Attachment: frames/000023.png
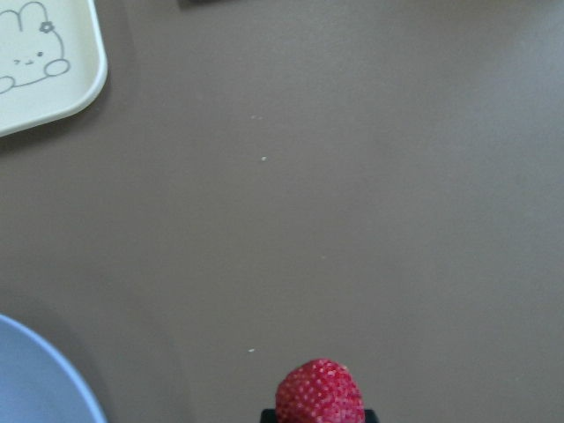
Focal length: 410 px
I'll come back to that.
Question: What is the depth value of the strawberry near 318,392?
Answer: That's 12.6 cm.

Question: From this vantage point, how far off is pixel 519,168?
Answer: Around 24.7 cm.

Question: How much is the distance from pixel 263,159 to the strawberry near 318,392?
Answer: Approximately 16.4 cm.

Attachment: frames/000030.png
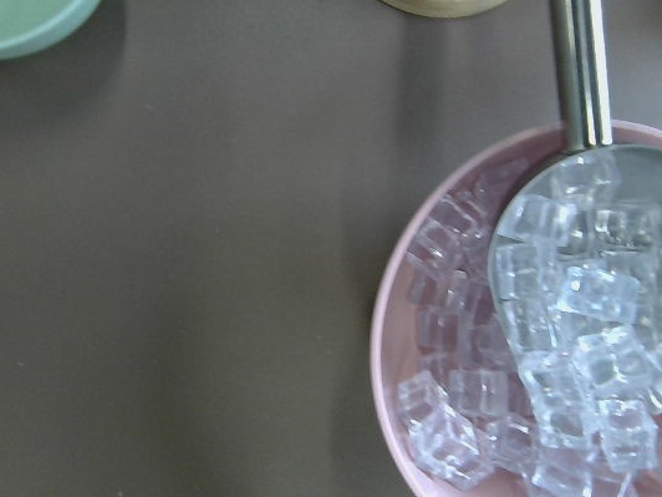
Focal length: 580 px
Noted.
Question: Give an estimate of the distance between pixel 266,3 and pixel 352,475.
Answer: Roughly 27.4 cm in a straight line.

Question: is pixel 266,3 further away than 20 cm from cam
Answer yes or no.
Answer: Yes.

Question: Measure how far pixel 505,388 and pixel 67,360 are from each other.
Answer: I'd say 23.0 cm.

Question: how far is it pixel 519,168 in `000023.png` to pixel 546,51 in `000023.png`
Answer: Somewhere around 8.0 cm.

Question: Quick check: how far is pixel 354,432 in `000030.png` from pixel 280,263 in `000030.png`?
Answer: Close to 10.6 cm.

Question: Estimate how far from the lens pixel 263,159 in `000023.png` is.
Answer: It's 26.2 cm away.

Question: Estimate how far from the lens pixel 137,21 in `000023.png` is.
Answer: Its depth is about 28.6 cm.

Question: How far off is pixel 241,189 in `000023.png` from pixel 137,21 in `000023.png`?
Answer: About 14.4 cm.

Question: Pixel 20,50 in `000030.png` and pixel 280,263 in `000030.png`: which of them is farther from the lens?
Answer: The more distant is pixel 280,263 in `000030.png`.

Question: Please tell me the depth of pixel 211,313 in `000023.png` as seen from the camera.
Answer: Estimated at 24.8 cm.

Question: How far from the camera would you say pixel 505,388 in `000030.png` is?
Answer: Roughly 27.5 cm.

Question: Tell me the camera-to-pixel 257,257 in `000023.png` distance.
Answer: Roughly 25.1 cm from the viewpoint.

